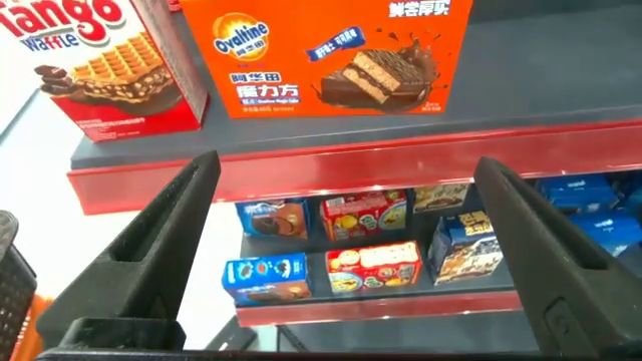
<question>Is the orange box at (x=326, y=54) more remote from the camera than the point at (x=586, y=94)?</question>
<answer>no</answer>
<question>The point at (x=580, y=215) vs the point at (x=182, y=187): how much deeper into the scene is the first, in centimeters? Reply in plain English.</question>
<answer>Along the optical axis, the point at (x=580, y=215) lies beyond the point at (x=182, y=187) by 41.3 cm.</answer>
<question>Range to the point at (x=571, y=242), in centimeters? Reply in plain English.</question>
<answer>Measured from the camera, the point at (x=571, y=242) is 8.2 cm away.</answer>
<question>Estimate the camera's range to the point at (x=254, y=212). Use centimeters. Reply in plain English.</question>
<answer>From the viewpoint of this photo, the point at (x=254, y=212) is 58.5 cm away.</answer>
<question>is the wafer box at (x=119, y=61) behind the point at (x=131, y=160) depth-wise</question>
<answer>no</answer>
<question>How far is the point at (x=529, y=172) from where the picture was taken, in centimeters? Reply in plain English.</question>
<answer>Measured from the camera, the point at (x=529, y=172) is 25.7 cm away.</answer>
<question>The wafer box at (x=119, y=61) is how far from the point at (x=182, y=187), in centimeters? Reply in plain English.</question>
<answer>The vector from the point at (x=182, y=187) to the wafer box at (x=119, y=61) has a length of 16.9 cm.</answer>
